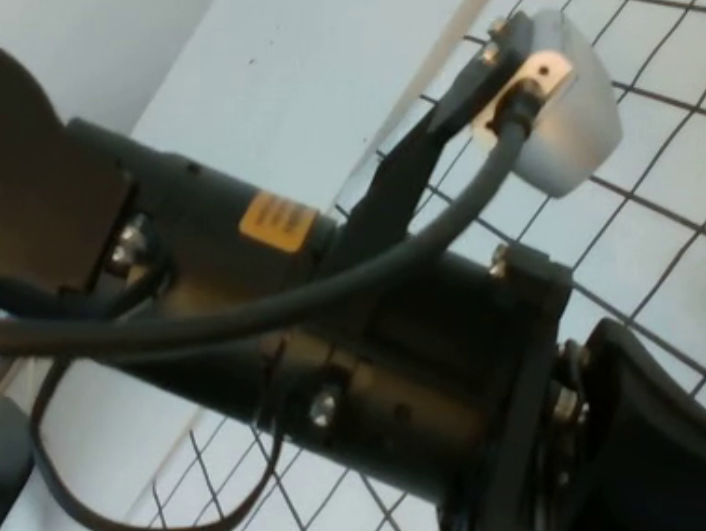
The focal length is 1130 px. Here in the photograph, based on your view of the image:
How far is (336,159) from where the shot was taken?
0.697m

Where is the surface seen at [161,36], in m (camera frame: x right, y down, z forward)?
(-0.215, -0.256, 1.285)

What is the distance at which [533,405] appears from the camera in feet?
0.788

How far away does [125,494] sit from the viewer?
688mm

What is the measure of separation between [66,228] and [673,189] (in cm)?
24.9

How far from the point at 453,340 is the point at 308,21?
0.668m

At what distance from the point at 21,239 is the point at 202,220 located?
39mm

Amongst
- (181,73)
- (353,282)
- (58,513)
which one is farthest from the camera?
(181,73)

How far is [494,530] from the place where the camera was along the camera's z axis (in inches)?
8.52

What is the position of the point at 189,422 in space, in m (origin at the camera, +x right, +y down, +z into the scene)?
(-0.098, 0.093, 0.667)

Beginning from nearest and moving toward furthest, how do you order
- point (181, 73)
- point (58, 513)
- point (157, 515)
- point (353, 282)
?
point (353, 282)
point (157, 515)
point (58, 513)
point (181, 73)

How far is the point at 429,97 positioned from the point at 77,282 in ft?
1.410

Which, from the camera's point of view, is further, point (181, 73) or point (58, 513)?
point (181, 73)

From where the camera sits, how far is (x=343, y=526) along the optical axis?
476 mm

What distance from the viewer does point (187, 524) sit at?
23.67 inches

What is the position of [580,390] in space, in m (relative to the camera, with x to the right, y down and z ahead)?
(0.054, 0.030, 0.268)

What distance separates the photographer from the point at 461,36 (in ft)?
2.165

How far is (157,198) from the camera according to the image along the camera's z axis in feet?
0.840

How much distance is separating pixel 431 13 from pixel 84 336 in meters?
0.519

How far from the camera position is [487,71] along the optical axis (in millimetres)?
269

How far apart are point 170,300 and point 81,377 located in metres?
0.674

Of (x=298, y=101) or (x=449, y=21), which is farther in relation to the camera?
(x=298, y=101)

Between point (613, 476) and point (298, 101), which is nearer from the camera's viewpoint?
point (613, 476)
